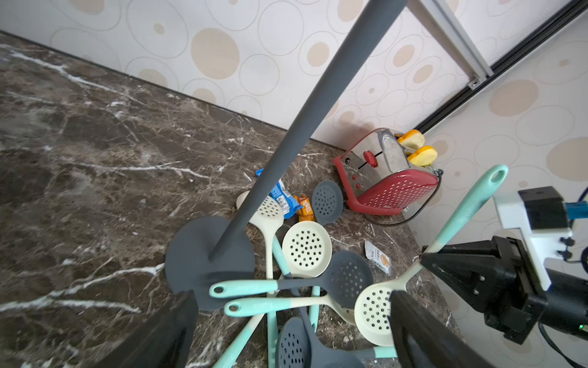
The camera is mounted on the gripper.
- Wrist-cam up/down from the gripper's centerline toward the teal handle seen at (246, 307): down
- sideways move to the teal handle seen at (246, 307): 6.2 centimeters to the left
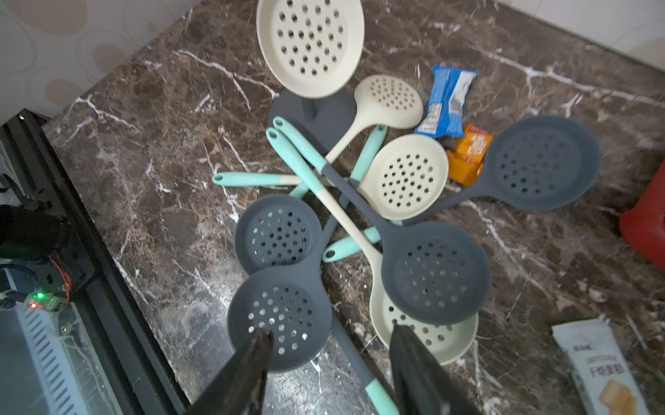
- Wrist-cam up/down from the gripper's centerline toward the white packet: down
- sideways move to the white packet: 24.4 centimeters to the right
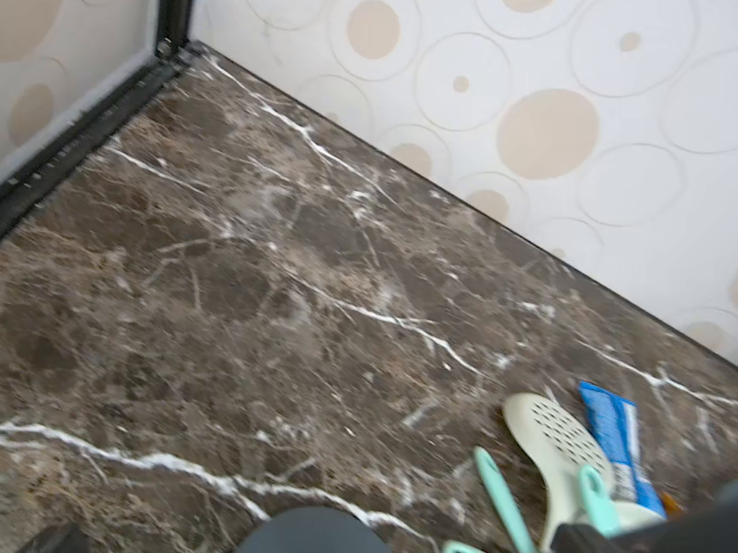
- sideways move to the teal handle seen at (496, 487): 14.2 centimeters to the right
